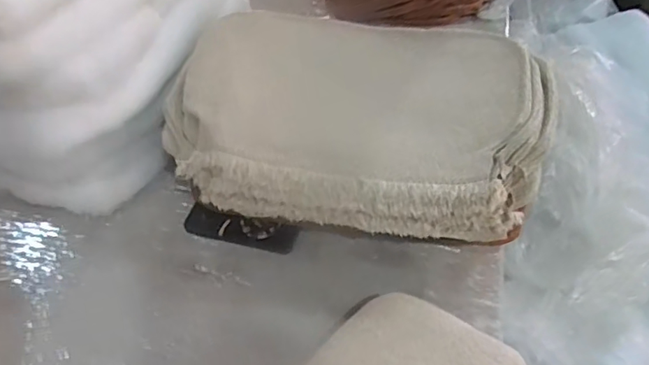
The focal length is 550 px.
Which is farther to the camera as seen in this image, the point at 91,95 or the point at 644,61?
the point at 644,61

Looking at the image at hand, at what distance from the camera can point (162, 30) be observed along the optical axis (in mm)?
766

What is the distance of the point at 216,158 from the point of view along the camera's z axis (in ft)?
2.222

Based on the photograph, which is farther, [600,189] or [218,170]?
[600,189]

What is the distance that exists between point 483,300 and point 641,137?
397mm

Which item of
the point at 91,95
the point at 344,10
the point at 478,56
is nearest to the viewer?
the point at 91,95

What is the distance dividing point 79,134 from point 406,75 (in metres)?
0.428

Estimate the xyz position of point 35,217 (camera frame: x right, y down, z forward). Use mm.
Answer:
(-428, 52, 824)

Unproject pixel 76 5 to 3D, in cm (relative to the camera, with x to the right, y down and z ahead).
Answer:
(-28.6, -20.3, 63.8)

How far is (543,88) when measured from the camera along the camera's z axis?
68.3cm

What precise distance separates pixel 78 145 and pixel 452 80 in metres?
0.488

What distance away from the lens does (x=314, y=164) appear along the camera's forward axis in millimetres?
676

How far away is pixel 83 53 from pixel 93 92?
0.157 ft

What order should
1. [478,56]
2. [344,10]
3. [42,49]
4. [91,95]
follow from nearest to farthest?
[42,49], [91,95], [478,56], [344,10]

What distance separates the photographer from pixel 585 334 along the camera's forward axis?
78.9 cm

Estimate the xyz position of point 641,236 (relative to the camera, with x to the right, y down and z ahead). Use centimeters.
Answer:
(46.7, 8.0, 79.5)

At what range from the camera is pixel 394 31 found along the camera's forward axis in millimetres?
796

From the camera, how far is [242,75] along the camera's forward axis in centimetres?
72.9

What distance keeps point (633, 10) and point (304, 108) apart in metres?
0.915

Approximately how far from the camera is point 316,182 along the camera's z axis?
0.662 metres

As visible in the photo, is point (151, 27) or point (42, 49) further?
point (151, 27)

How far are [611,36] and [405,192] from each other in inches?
32.20

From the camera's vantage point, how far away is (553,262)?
79.4 cm
